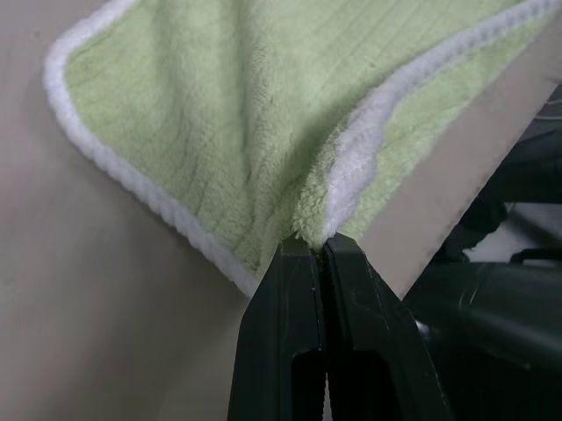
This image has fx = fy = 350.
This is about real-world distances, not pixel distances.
line length point x=88, y=220 to point x=18, y=288: 3.6cm
point x=153, y=331 distance from point x=303, y=39: 13.5cm
depth of point x=153, y=331: 13.1cm
point x=213, y=124 depth estimate: 13.4cm
depth of point x=303, y=39: 14.8cm
point x=18, y=288 camera depth: 13.4cm
